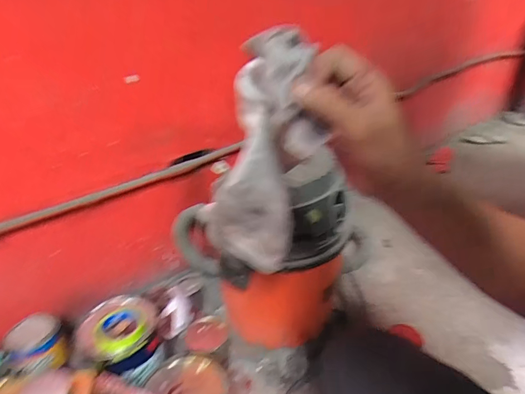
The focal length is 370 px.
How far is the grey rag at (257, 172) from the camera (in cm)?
42.1
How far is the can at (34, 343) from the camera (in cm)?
85.3
